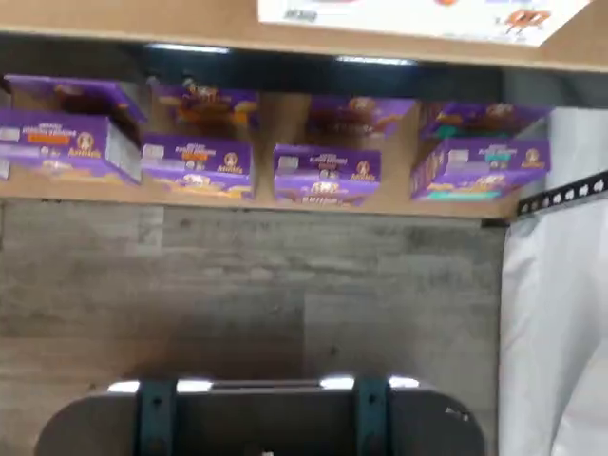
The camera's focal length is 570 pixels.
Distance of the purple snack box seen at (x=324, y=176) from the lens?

The depth is 74.2 centimeters.

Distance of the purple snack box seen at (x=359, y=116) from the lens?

About 84.4 centimeters.

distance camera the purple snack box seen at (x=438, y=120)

Depth: 86.2 centimeters.

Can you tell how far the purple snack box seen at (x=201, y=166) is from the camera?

73.1 centimeters.

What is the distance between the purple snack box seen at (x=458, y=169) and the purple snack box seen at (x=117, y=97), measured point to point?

Somewhere around 47.3 centimeters.

